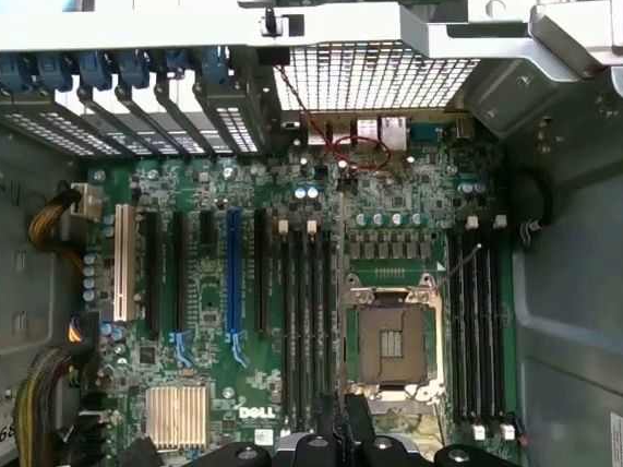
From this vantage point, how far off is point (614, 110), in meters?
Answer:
0.198
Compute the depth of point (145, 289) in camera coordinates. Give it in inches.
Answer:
12.4
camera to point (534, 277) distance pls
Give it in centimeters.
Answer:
29.7
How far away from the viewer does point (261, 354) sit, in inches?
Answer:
12.5
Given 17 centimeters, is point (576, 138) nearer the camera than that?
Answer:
no
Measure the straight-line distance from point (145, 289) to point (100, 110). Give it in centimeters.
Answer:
13.4
